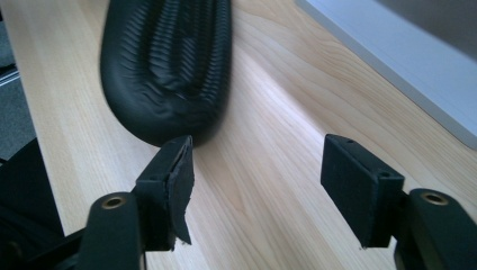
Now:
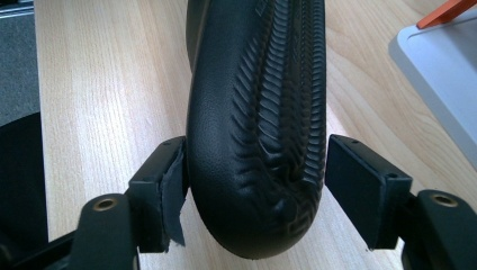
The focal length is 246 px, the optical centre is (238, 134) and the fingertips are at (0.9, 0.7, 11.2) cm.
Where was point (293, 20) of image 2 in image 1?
out of view
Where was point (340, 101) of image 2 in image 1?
[258, 50]
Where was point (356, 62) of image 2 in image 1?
[266, 16]
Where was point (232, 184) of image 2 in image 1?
[127, 91]
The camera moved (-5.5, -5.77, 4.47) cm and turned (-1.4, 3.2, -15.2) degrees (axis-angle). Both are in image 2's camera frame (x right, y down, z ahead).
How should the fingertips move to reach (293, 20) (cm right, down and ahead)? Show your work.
In image 1: out of view, so can't triangulate
Depth ≈ 12.9 cm
Right of the camera = (x - centre x) × depth / focal length = (293 - 238) × 12.9 / 246 = 2.9 cm
Down from the camera = (y - centre y) × depth / focal length = (20 - 134) × 12.9 / 246 = -6.0 cm
Offset = (right, down, depth) - fingertips = (2.9, -6.0, 12.9) - (0.9, 0.7, 11.2) = (2.0, -6.7, 1.7) cm
Would closing now pinch that exact spot? no
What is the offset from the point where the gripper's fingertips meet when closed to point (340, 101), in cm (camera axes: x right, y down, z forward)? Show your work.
In image 1: (258, 50)
Lens distortion: small
With the camera's turn undone = (258, 50) rotated by (1.4, -3.2, 15.2) degrees = (267, 50)
Disparity in x = 267 - 340 = -73 px
Pixels from centre = 267 - 238 = 29 px
Depth = (focal length × move right - pixels from centre × move ahead) / disparity = (246 × (-5.5) - 29 × 4.47) / (-73) = (-1353 - 129.63) / (-73) = -1482.63 / (-73) = 20.3 cm
Right of the camera = (x - centre x) × depth / focal length = (340 - 238) × 20.3 / 246 = 8.4 cm
Down from the camera = (y - centre y) × depth / focal length = (101 - 134) × 20.3 / 246 = -2.7 cm
Offset = (right, down, depth) - fingertips = (8.4, -2.7, 20.3) - (0.9, 0.7, 11.2) = (7.5, -3.4, 9.1) cm
Would closing now pinch that exact spot? no
